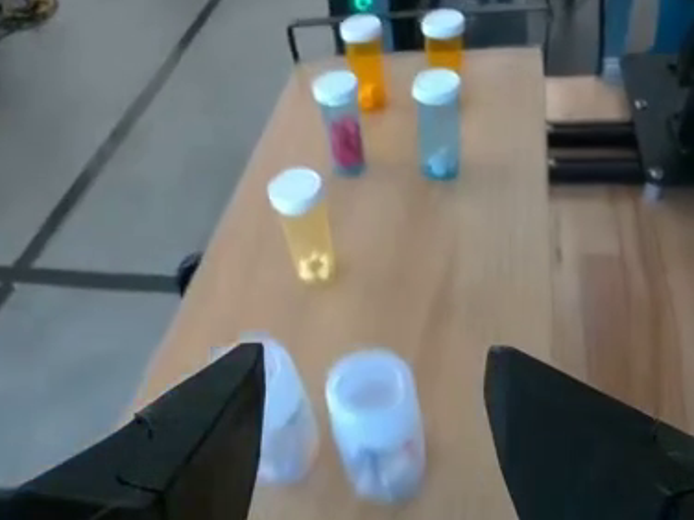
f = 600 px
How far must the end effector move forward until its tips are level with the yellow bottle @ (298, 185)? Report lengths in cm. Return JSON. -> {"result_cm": 19}
